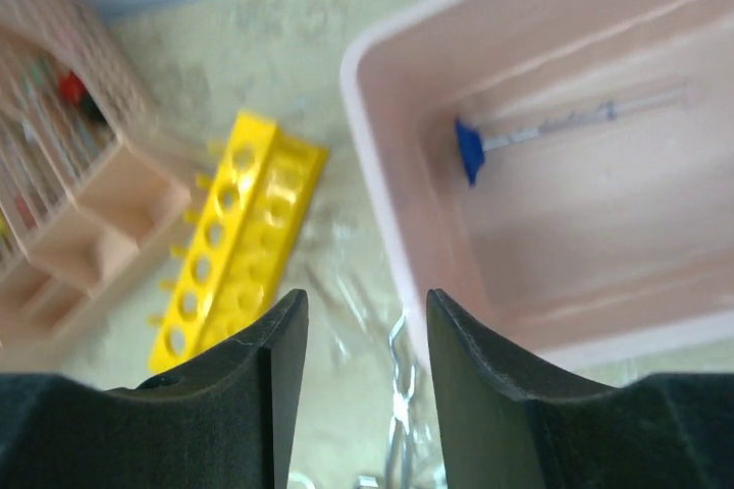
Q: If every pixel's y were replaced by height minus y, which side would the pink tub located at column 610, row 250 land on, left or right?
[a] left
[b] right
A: b
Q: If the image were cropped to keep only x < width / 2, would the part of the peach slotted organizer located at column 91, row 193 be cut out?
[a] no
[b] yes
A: a
